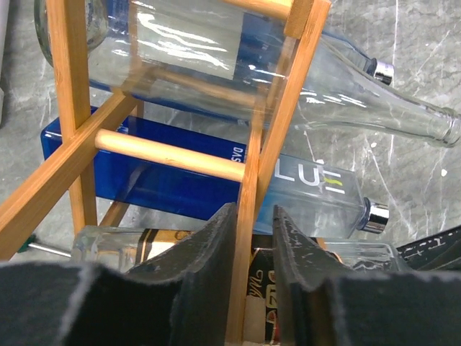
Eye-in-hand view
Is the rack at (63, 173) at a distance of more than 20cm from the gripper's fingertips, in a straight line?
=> No.
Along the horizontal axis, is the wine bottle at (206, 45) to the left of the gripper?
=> Yes.
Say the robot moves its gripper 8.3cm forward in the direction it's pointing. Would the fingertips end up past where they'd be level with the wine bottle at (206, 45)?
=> No.
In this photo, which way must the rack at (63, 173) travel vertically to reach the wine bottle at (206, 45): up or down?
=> up
